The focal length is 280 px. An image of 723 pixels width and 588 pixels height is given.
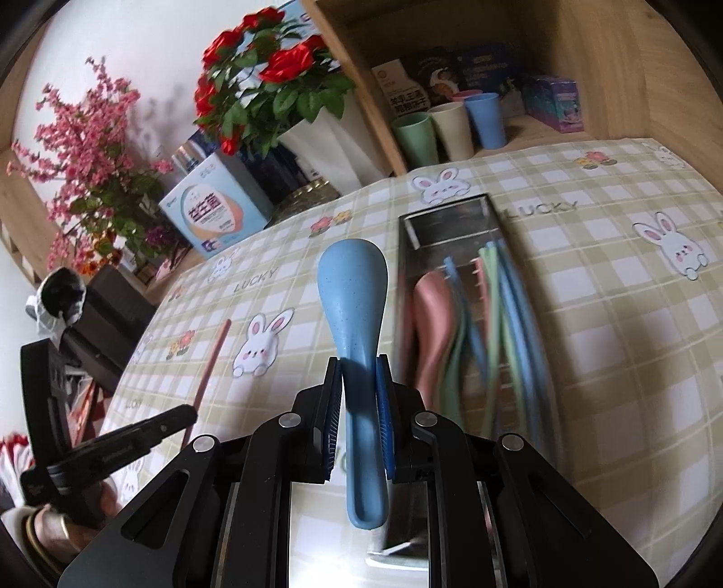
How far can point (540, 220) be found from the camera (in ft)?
0.777

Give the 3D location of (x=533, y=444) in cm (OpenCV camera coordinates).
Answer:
(10.4, 8.5, 12.4)

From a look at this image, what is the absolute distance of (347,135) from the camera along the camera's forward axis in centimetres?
40.5

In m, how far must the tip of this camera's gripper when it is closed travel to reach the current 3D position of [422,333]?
0.083

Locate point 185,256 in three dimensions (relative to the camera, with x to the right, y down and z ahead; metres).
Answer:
(-0.692, -0.179, 0.973)

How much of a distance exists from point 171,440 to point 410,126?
0.575 m

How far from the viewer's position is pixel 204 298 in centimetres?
48.8

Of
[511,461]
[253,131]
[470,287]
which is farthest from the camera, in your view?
[253,131]

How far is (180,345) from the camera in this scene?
1.353 ft

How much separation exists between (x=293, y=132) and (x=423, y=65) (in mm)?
329

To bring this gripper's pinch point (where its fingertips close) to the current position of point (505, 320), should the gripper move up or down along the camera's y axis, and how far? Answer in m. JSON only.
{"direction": "up", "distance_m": 0.022}

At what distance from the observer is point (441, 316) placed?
0.188 m

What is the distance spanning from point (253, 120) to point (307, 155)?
120 millimetres

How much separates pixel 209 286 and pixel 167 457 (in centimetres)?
35.8

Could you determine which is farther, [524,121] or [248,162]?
[248,162]

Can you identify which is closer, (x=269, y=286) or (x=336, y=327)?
(x=336, y=327)

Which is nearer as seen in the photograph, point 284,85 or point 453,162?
point 284,85

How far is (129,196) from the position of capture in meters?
0.776

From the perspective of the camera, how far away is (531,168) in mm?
302

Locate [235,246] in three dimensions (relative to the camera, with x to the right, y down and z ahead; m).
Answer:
(-0.280, -0.124, 0.594)

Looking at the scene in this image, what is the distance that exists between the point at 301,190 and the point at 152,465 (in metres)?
0.707

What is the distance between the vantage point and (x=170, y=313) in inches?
21.57

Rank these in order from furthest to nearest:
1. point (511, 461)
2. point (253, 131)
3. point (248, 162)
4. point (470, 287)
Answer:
point (248, 162)
point (253, 131)
point (470, 287)
point (511, 461)

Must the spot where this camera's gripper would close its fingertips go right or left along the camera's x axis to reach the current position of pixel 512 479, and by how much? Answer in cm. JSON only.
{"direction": "right", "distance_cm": 3.7}

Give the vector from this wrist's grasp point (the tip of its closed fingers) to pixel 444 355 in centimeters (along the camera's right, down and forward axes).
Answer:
(5.6, -0.1, 4.2)

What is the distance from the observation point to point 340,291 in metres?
0.129

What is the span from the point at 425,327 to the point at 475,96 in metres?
0.491
